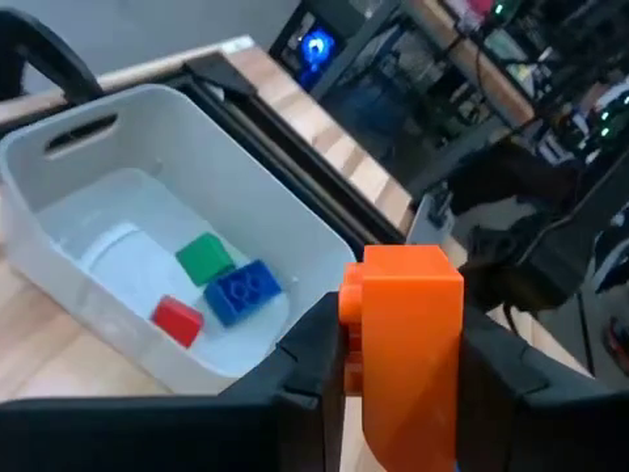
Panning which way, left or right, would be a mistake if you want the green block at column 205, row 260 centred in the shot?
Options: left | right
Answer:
right
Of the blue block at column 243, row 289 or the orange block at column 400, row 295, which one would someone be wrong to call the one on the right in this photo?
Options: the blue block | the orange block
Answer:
the blue block
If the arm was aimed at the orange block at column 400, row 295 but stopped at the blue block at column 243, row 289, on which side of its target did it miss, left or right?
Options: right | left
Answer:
left
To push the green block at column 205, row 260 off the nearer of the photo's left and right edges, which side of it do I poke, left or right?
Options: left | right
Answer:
right
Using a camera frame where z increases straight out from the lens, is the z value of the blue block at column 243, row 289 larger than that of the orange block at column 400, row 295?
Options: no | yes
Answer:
yes
